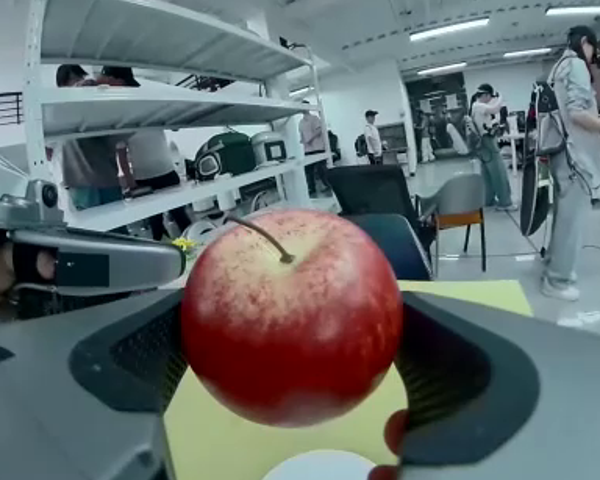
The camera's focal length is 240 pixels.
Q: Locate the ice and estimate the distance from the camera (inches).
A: I can't find the ice in this picture.
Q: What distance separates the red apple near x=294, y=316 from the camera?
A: approx. 2.5 in
